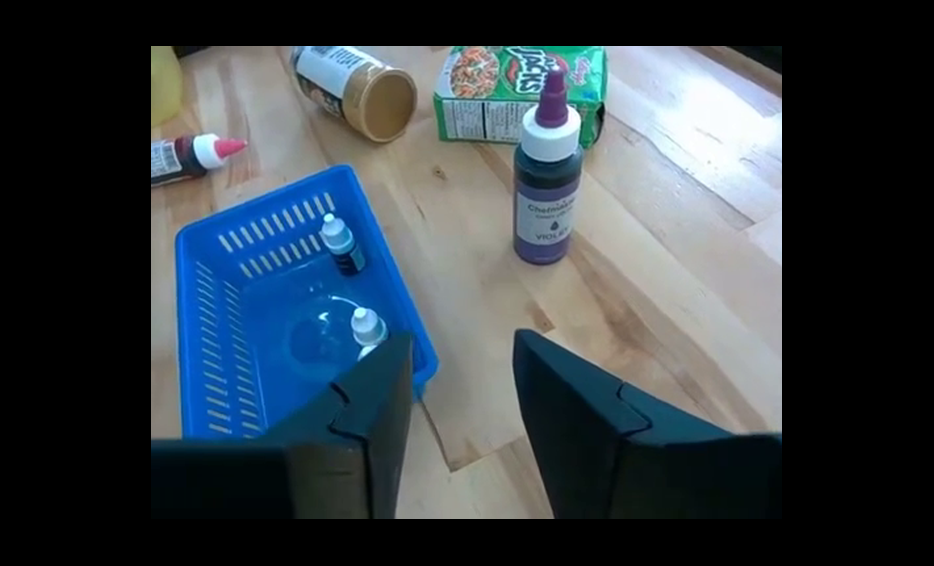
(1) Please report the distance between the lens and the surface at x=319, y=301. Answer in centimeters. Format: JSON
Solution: {"estimate_cm": 27.1}
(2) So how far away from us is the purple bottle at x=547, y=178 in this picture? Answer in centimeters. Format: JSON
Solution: {"estimate_cm": 21.5}
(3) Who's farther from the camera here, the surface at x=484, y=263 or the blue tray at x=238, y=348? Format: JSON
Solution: {"estimate": "surface at x=484, y=263"}
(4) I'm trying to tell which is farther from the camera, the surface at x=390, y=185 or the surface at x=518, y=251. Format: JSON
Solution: {"estimate": "surface at x=390, y=185"}
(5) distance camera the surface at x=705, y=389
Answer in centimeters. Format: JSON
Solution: {"estimate_cm": 22.4}
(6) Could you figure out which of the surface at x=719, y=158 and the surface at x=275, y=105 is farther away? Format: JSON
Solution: {"estimate": "surface at x=275, y=105"}
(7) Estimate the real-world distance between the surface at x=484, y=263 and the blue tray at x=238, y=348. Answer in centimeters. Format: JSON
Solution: {"estimate_cm": 15.9}
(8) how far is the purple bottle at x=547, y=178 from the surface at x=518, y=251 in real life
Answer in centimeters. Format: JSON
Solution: {"estimate_cm": 6.8}
